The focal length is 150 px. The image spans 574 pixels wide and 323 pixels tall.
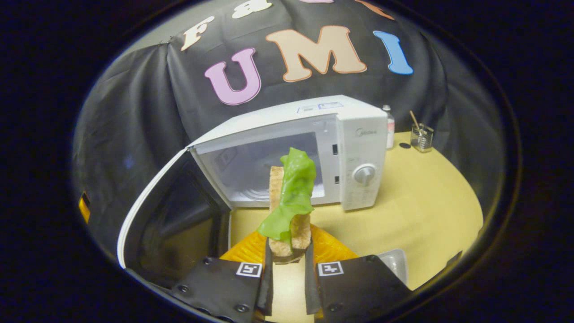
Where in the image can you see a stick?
(414, 120)

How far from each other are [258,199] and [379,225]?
0.900 feet

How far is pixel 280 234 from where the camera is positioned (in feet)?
0.298

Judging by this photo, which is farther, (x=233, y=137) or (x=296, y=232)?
(x=233, y=137)

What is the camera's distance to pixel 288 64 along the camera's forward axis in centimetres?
42.0

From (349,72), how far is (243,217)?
0.642m

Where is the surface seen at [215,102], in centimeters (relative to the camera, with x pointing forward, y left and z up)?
(55.9, 34.1, 33.5)

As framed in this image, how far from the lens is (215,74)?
0.474 meters

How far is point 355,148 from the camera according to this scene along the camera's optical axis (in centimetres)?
18.4

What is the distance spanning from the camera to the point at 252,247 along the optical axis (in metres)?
0.090

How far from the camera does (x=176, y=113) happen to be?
558 mm

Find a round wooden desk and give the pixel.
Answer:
(417, 197)

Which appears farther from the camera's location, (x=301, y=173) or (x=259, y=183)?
(x=259, y=183)

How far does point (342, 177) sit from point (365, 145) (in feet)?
0.263

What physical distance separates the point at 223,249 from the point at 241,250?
0.702ft

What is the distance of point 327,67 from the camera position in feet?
1.309

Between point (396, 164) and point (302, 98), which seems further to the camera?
point (302, 98)

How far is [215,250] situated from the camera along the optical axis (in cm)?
20.6

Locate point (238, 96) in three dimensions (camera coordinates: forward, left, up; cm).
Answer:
(53.4, 21.2, 33.6)
